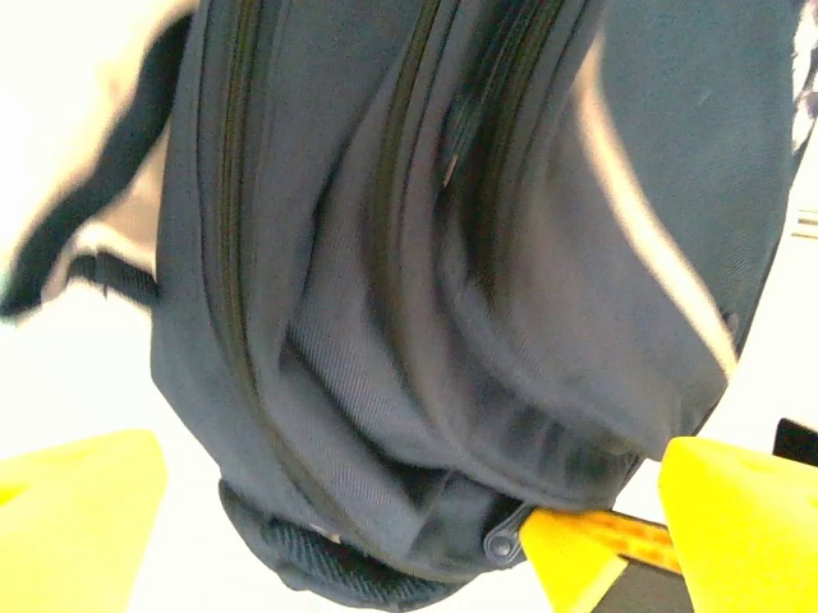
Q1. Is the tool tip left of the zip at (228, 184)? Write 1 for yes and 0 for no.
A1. 0

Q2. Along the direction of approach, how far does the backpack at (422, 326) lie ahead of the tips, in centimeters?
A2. Around 5.7 centimeters forward.

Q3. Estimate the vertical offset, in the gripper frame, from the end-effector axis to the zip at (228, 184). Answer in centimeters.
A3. Shift 4.3 centimeters up.

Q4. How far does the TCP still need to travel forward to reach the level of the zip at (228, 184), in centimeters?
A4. That'd be 6.3 centimeters.

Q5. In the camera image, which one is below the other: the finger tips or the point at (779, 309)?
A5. The finger tips appear below the point at (779, 309) in the camera image.

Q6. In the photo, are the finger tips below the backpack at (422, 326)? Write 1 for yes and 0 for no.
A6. 1.

